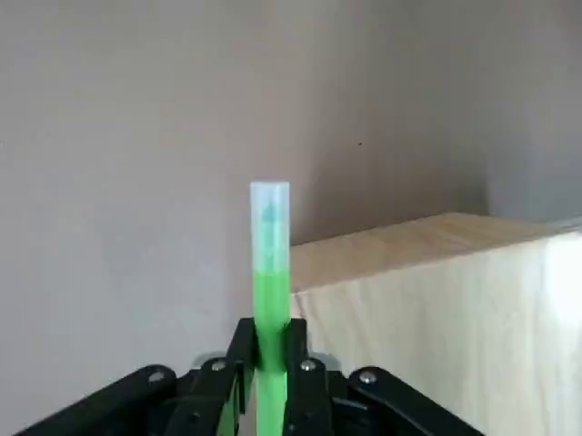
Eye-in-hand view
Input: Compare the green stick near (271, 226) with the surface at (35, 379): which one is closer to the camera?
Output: green stick near (271, 226)
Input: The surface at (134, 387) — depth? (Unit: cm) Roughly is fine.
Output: 10
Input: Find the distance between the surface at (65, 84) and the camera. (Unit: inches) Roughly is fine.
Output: 18
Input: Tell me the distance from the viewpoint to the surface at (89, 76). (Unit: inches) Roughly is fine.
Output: 18
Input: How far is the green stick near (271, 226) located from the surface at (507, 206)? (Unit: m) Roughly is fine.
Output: 0.46
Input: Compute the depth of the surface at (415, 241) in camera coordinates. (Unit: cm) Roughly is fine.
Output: 37
